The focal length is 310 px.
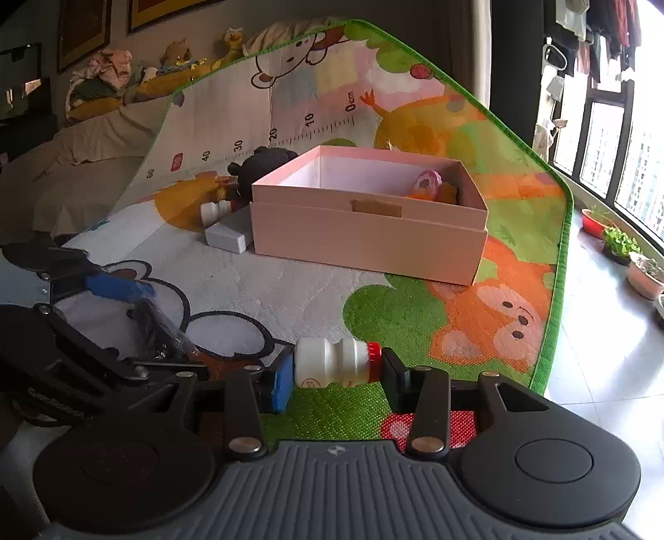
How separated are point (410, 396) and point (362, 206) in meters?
0.166

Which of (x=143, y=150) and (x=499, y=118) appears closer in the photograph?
(x=499, y=118)

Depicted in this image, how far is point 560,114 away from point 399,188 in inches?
145.73

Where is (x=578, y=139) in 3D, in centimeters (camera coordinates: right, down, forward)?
(251.9, -147.5, 221.8)

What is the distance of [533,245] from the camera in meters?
0.309

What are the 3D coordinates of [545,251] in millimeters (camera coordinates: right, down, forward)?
(241, -34, 297)

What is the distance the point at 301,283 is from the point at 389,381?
150mm

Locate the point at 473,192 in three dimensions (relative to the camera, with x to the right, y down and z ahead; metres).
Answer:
(0.134, -0.087, 0.272)

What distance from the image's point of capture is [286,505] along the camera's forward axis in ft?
0.132

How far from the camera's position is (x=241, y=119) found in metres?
0.664

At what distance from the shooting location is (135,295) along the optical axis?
0.196 m

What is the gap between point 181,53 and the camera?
110.6cm

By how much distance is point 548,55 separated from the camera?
98.9 centimetres

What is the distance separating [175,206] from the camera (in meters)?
0.387

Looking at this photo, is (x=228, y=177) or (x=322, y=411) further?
(x=228, y=177)

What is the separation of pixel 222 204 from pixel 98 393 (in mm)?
276

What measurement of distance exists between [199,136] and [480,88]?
30.53 inches

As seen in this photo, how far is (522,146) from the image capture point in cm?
40.5

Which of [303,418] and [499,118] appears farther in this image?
[499,118]

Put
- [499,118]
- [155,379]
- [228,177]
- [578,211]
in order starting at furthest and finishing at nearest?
[578,211], [499,118], [228,177], [155,379]

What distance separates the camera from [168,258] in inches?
10.95

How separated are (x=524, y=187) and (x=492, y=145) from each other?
3.69 inches

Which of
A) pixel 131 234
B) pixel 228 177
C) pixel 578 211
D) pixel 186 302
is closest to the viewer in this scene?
pixel 186 302
